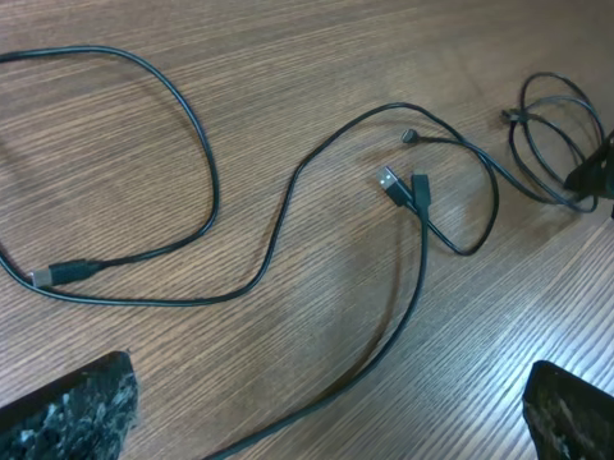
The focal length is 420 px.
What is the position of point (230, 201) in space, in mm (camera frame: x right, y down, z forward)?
(-45, -17, 253)

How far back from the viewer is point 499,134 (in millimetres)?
359

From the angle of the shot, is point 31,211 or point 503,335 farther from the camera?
point 503,335

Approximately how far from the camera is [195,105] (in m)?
0.264

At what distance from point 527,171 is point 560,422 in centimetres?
33.0

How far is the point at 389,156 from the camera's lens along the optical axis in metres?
0.307

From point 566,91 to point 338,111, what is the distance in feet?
0.935

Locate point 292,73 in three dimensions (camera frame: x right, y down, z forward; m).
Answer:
(-0.010, -0.112, 0.298)

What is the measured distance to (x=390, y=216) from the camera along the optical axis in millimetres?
290

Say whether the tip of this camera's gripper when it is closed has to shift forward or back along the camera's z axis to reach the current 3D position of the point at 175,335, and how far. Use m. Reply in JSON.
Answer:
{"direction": "forward", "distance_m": 0.125}

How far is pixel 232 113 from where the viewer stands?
271 millimetres

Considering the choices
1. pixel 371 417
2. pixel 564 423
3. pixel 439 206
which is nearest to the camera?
pixel 564 423

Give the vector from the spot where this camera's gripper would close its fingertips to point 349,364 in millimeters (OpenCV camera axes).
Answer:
(20, 47, 153)

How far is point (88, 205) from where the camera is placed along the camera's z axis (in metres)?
0.225

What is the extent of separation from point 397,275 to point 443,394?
82 millimetres

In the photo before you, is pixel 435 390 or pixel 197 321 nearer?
pixel 197 321

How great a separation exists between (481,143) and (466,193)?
56 mm

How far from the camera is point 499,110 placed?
36.9 cm

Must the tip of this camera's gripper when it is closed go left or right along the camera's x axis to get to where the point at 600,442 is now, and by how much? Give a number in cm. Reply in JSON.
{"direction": "right", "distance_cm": 4.4}

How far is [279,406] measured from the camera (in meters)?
0.227

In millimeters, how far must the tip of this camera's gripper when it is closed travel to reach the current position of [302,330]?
151

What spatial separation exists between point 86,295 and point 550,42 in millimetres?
502

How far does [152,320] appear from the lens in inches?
8.61

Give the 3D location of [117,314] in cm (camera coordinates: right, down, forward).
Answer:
(-9.5, 4.3, 21.4)

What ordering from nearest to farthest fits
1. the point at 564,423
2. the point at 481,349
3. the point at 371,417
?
the point at 564,423 → the point at 371,417 → the point at 481,349

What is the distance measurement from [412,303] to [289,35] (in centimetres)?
21.4
